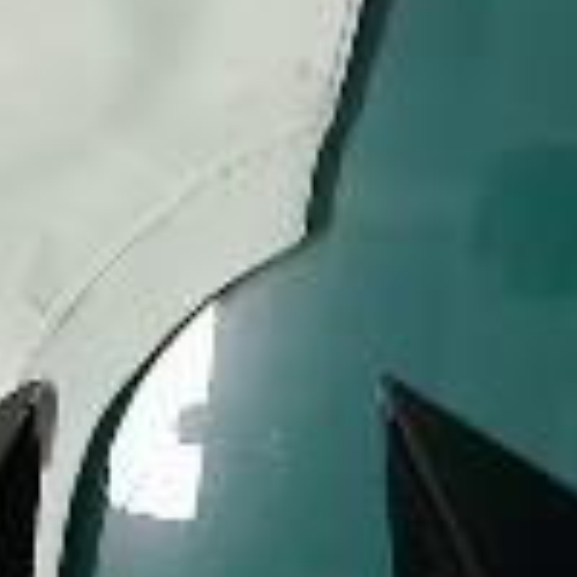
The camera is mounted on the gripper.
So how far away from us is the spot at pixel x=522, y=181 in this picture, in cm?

29.9 centimetres

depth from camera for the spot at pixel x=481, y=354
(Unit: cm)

30.9 centimetres

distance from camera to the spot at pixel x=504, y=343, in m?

0.307 metres

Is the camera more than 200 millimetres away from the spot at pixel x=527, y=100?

yes

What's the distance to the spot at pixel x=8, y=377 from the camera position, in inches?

13.5 inches

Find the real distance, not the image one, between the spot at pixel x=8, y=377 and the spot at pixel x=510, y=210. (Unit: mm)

135 millimetres

